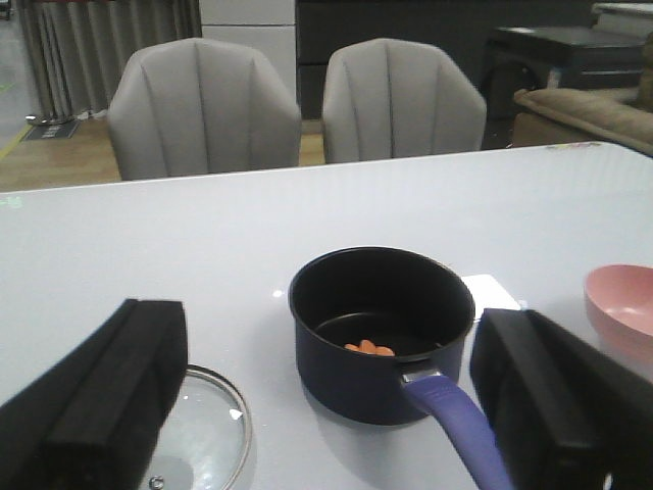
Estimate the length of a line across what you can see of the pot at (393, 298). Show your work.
Actual size ≈ 13.6 cm
Edge pixels: (311, 392), (460, 361)
Size in the image = sqrt((460 - 311)^2 + (392 - 361)^2) = 152 px
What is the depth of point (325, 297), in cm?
53.7
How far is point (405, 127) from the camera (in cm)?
145.7
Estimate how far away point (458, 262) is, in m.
0.675
